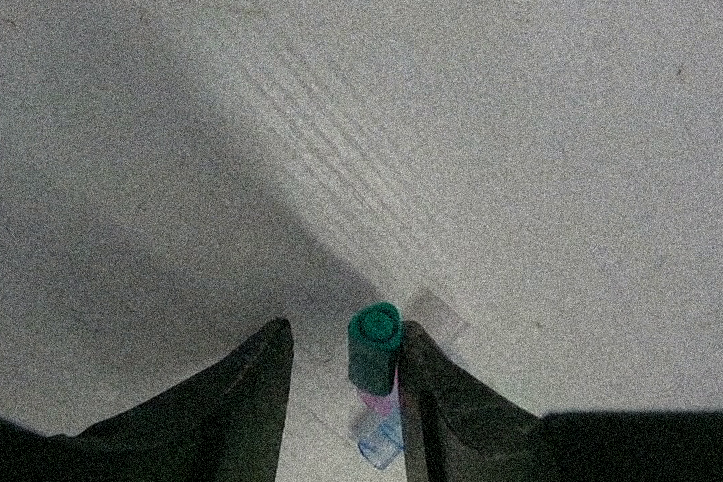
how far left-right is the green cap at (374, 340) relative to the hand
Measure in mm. right: 9 millimetres
